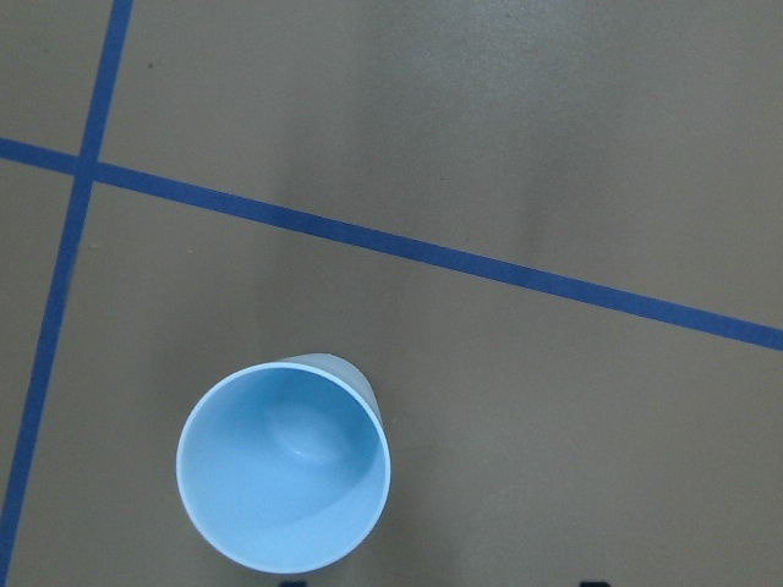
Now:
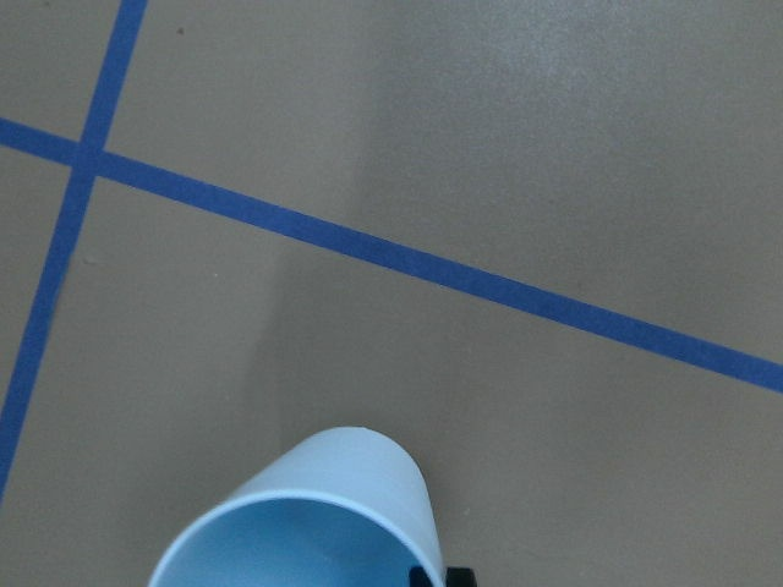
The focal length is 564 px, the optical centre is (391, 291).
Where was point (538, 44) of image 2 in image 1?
out of view
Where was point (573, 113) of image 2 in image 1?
[386, 23]
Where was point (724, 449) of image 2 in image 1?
[533, 310]
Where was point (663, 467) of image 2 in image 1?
[482, 329]
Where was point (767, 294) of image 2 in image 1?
[562, 173]
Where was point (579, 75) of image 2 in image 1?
out of view
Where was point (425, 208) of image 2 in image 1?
[263, 116]
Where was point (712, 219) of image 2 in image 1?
[511, 111]
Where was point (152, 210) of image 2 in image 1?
[21, 134]
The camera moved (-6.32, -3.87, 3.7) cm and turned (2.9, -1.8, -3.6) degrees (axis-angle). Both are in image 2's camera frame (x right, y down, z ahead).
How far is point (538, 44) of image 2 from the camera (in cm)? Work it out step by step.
In image 1: out of view, so can't triangulate
Depth ≈ 24.0 cm
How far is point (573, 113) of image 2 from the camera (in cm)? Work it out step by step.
In image 1: (386, 23)
Lens distortion: small
Without the rotation = (386, 23) rotated by (-2.9, 1.8, 3.6) degrees = (419, 58)
Shift in x = 419 − 573 = -154 px
Pixels from centre = 419 − 391 = 28 px
Depth = (focal length × move right − pixels from centre × move ahead) / shift = (564 × (-6.32) − 28 × 3.7) / (-154) = (-3564.48 − 103.6) / (-154) = -3668.08 / (-154) = 23.8 cm
